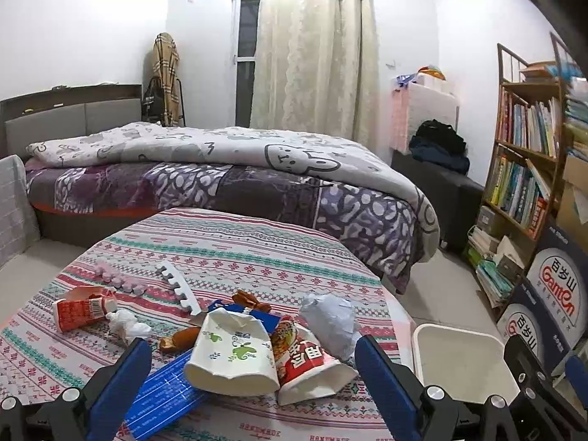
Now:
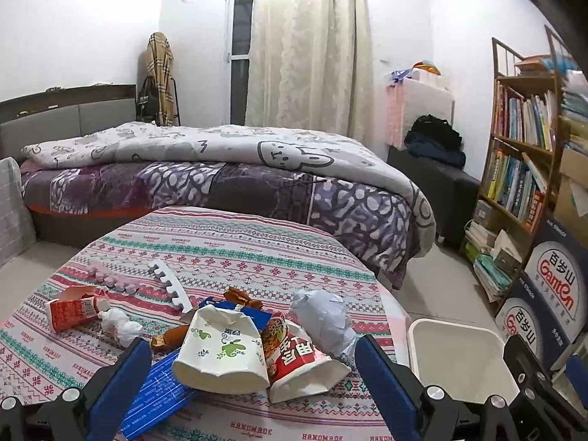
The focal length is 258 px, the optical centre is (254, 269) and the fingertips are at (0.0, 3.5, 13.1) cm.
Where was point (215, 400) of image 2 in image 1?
[225, 402]
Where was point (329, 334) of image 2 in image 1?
[337, 338]
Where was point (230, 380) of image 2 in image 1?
[241, 383]
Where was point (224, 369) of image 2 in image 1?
[235, 372]
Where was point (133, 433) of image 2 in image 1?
[143, 435]
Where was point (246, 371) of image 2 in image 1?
[258, 374]
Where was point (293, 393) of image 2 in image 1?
[301, 395]
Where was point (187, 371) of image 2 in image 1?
[199, 374]
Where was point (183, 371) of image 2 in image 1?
[194, 374]
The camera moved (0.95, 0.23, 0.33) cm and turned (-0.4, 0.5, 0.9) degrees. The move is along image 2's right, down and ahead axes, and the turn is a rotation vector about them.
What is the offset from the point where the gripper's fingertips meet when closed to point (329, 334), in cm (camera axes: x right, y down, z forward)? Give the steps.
In image 1: (337, 338)
Lens distortion: small
Without the rotation = (337, 338) rotated by (0.4, -0.5, -0.9) degrees = (335, 335)
Disparity in x = 335 - 329 = 6 px, too small to triangulate
Depth ≈ 25.1 cm
Right of the camera ≈ 7.7 cm
Down from the camera ≈ 6.6 cm
Offset = (right, down, depth) - fingertips = (7.7, 6.6, 25.1) - (0.0, 3.5, 13.1) = (7.7, 3.1, 12.0) cm
Between the fingers? no
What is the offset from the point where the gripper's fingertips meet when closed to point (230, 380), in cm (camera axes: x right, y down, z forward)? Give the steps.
In image 1: (241, 383)
Lens distortion: too large to triangulate
Depth ≈ 20.6 cm
Right of the camera ≈ -2.0 cm
Down from the camera ≈ 9.5 cm
Offset = (right, down, depth) - fingertips = (-2.0, 9.5, 20.6) - (0.0, 3.5, 13.1) = (-2.0, 6.0, 7.5) cm
Between the fingers? no
